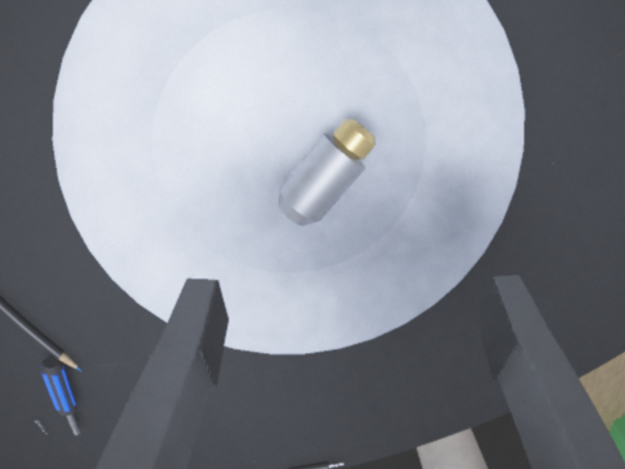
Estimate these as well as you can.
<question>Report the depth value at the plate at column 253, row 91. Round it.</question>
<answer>0.18m</answer>
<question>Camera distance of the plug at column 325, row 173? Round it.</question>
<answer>0.18m</answer>
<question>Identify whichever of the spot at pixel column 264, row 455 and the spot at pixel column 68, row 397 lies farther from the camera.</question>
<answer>The spot at pixel column 264, row 455</answer>
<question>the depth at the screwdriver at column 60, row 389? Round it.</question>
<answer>0.25m</answer>
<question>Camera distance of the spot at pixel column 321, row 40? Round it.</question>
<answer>0.17m</answer>
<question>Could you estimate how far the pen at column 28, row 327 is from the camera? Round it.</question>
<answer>0.24m</answer>
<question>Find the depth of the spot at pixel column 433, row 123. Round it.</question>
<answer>0.19m</answer>
